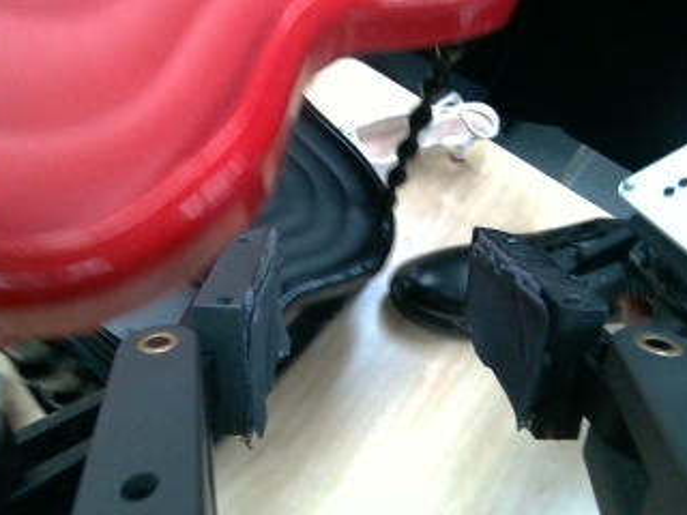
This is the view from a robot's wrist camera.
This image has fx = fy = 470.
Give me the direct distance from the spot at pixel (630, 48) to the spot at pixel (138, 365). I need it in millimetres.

1504 millimetres.

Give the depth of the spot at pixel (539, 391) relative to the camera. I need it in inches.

3.2 inches.

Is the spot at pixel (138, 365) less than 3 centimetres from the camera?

No.

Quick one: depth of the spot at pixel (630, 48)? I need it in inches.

48.3 inches.

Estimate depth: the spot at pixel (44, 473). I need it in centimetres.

6.1 centimetres.

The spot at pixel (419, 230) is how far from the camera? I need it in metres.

0.522 metres.

